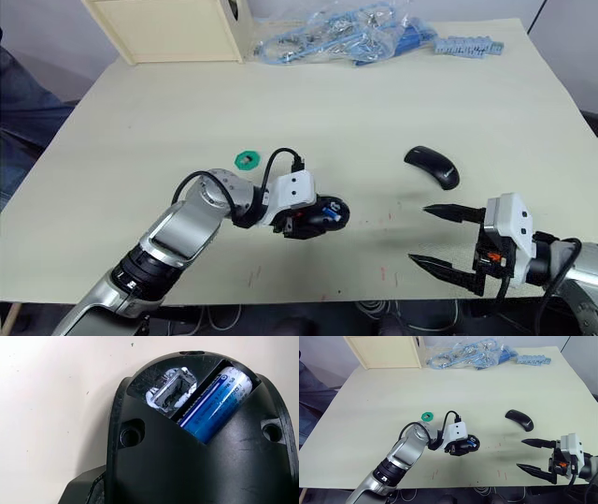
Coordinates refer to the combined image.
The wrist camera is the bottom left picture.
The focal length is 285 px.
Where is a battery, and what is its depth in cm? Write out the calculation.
Pixel: (215, 402)
Edge pixels: (203, 392), (231, 415)
Size in pixels = √((231 - 203)² + (415 - 392)²) = 36 px
True size ≈ 1.1 cm
Distance from the camera = focal length × true size / size in pixels = 285 × 1.1 / 36 = 8.7 cm
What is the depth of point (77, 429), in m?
0.110
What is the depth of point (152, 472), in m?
0.080
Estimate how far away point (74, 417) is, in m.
0.111
